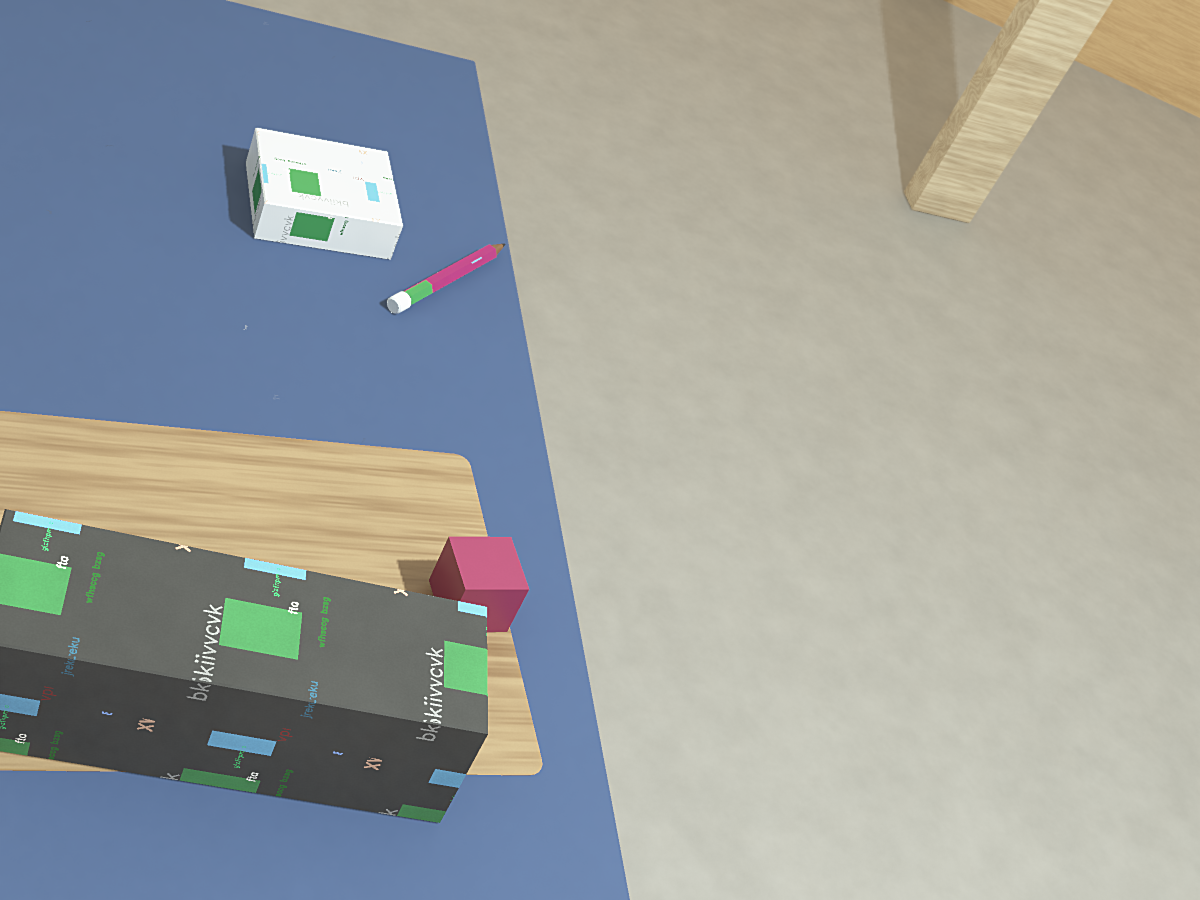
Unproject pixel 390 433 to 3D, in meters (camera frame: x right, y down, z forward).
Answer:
(-0.113, -0.009, 0.889)

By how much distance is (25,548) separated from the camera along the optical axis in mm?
661

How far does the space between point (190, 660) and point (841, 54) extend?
269.1cm

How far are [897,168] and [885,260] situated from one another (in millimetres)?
312

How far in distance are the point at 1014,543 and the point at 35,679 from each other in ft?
5.84

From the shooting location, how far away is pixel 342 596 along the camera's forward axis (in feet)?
2.31

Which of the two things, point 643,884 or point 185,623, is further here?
point 643,884

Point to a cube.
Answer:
[482,577]

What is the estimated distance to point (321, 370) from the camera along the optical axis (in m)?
0.90

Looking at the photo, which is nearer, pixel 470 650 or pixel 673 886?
pixel 470 650

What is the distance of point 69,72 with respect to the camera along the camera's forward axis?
1011 millimetres

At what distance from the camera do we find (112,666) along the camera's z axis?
2.093 feet

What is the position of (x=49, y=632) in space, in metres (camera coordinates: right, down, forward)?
(-0.212, 0.070, 0.637)

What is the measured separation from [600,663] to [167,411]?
1.02m

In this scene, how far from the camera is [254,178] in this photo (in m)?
0.98

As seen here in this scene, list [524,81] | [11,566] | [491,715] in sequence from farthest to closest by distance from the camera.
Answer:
[524,81] > [491,715] > [11,566]

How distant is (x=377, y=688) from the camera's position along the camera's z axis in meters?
0.68

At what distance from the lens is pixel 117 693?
64.9 centimetres
